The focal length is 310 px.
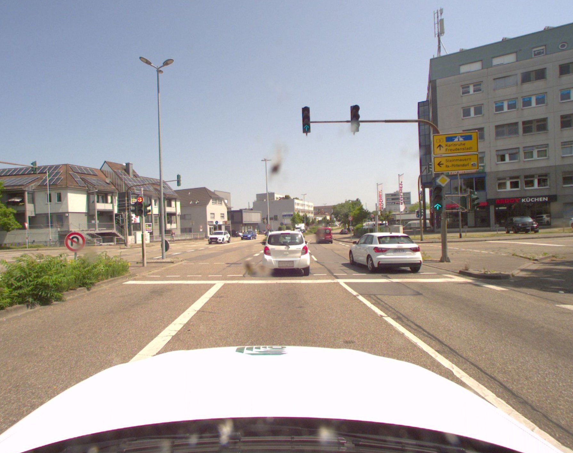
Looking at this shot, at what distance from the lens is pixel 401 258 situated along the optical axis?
10554 mm

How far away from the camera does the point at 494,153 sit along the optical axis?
1627 inches

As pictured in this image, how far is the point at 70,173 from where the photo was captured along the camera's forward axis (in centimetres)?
4115

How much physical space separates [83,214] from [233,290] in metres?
42.8

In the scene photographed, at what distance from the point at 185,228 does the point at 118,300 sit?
6911cm

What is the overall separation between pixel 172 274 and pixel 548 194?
4498 cm

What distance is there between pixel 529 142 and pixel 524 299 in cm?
4216

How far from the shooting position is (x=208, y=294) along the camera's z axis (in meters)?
7.39

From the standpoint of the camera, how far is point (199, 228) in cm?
7153

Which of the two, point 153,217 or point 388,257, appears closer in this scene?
point 388,257

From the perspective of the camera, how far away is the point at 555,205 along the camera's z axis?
39331 millimetres

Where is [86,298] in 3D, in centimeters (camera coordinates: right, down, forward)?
(-482, 170, 700)

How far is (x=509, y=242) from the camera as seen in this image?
2472 centimetres

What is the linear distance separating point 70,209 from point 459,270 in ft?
146

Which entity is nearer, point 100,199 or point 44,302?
point 44,302

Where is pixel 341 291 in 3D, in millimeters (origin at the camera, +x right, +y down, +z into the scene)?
(1288, 1581, 7785)

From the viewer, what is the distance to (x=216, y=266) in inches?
532

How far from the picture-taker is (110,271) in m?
9.35

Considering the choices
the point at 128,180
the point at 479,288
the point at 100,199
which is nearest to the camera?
the point at 479,288

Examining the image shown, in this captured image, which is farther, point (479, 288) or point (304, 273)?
point (304, 273)

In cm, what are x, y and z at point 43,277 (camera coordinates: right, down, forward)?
(-547, 113, 643)

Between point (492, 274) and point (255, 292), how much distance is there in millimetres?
7260

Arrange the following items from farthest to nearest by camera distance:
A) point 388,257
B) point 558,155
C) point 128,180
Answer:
point 128,180 > point 558,155 > point 388,257
